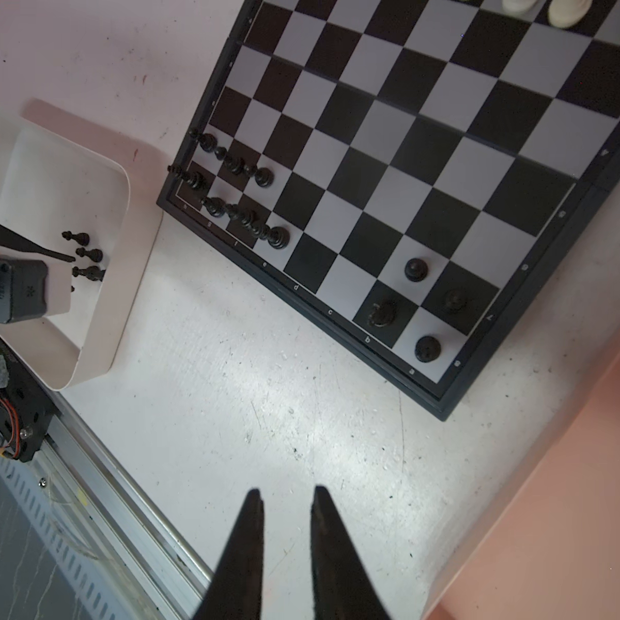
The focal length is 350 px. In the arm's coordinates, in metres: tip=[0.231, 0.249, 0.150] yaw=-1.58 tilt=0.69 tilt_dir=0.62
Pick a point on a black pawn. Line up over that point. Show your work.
Black pawn: at (427, 347)
Spot straight below the gripper: (376, 410)
Offset right in the image ≈ 0.033 m
Offset up in the image ≈ 0.037 m
Image right, in the arm's axes = (cos(yaw), sin(yaw)) = (cos(-1.58), sin(-1.58)) = (-0.009, -1.000)
Image up, in the arm's axes = (-sin(yaw), cos(yaw)) = (1.000, -0.009)
Move = offset right × image right + offset up × image up = 0.033 × (-0.009, -1.000) + 0.037 × (1.000, -0.009) = (0.037, -0.033) m
Goal = tip + move = (0.231, 0.249) + (0.037, -0.033) = (0.268, 0.216) m
Distance to move = √(0.037² + (-0.033)²) = 0.050 m
Already lined up (within 0.02 m)? 0.050 ≥ 0.02, so no
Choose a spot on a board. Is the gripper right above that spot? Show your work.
Board: at (444, 127)
Spot straight below the gripper: (376, 410)
Offset right in the image ≈ 0.045 m
Offset up in the image ≈ 0.148 m
Image right, in the arm's axes = (cos(yaw), sin(yaw)) = (cos(-1.58), sin(-1.58)) = (-0.009, -1.000)
Image up, in the arm's axes = (-sin(yaw), cos(yaw)) = (1.000, -0.009)
Move = offset right × image right + offset up × image up = 0.045 × (-0.009, -1.000) + 0.148 × (1.000, -0.009) = (0.148, -0.046) m
Goal = tip + move = (0.231, 0.249) + (0.148, -0.046) = (0.379, 0.203) m
Distance to move = √(0.148² + (-0.046)²) = 0.155 m
Lined up (within 0.02 m)? 0.155 ≥ 0.02, so no
